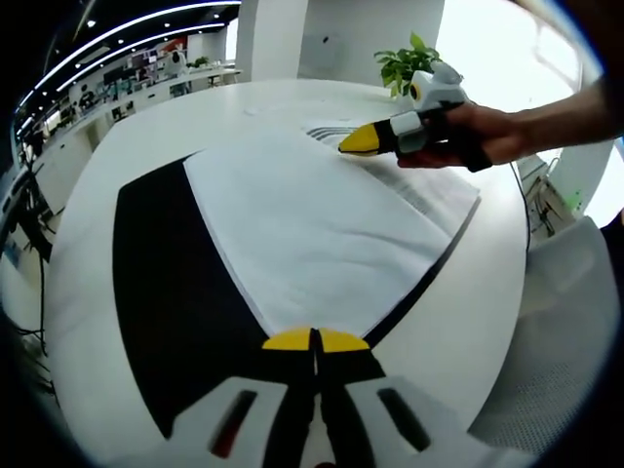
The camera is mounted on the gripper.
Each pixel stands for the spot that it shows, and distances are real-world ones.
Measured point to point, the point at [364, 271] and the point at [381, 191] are 10.7 centimeters apart.
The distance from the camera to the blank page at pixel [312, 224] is 17.6 centimeters.
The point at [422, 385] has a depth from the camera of 9.9 centimeters.
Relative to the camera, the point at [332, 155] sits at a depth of 25.7 centimeters.
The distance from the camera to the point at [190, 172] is 21.8 centimeters.
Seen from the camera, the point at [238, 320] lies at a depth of 12.0 centimeters.
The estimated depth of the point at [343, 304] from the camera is 13.3 centimeters.
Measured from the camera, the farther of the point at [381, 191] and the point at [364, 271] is the point at [381, 191].
